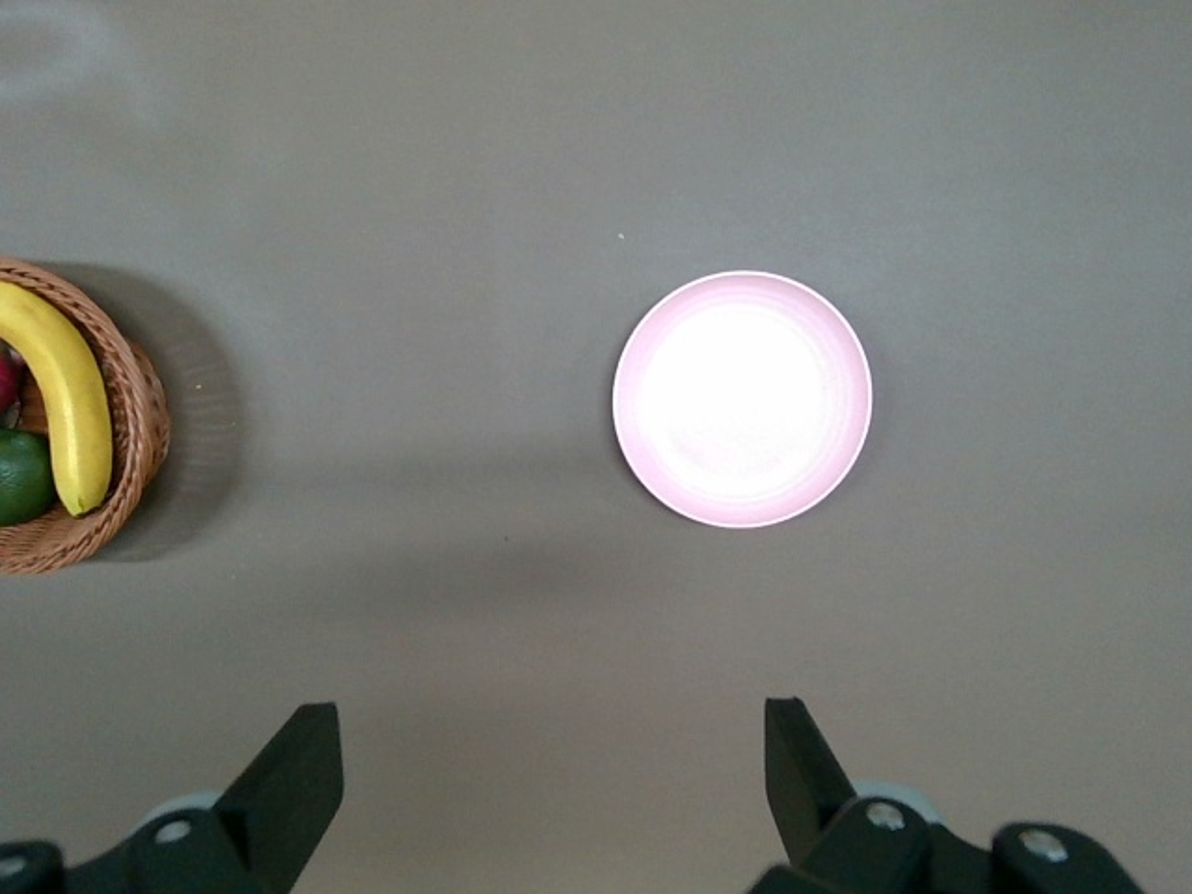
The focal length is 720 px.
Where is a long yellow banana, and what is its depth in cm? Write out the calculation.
Position in the image: (64, 367)
Edges: (27, 292), (104, 500)
Apparent size = √((104 - 27)² + (500 - 292)²) = 222 px
True size ≈ 16.5 cm
Depth = focal length × true size / apparent size = 720 × 16.5 / 222 = 53.5 cm
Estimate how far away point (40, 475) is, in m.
0.56
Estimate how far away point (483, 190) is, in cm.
57.0
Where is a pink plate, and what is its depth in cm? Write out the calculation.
Position in the image: (742, 390)
Edges: (613, 399), (870, 399)
Apparent size = 870 - 613 = 257 px
True size ≈ 19.8 cm
Depth = focal length × true size / apparent size = 720 × 19.8 / 257 = 55.5 cm
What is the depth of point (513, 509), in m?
0.60
